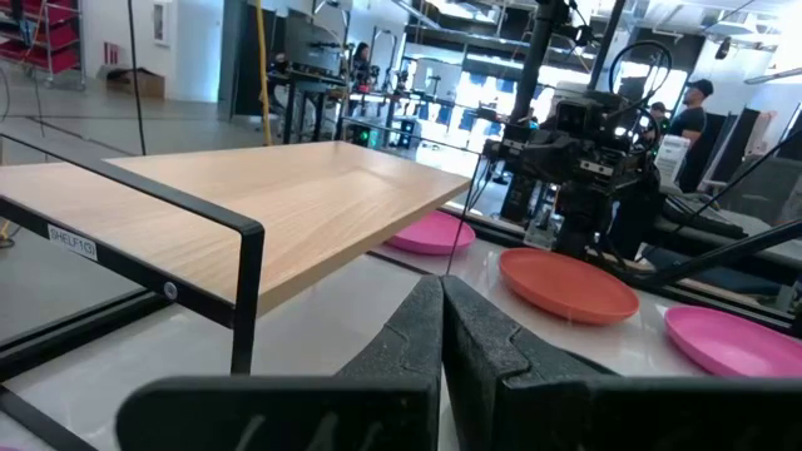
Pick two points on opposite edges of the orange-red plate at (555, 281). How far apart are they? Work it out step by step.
Actual size: about 19.3 cm
Opposite edges: (499, 261), (633, 312)
Size in pixels = sqrt((633 - 499)^2 + (312 - 261)^2) = 143 px
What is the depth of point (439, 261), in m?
0.632
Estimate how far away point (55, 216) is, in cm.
19.7
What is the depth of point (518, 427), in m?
0.052
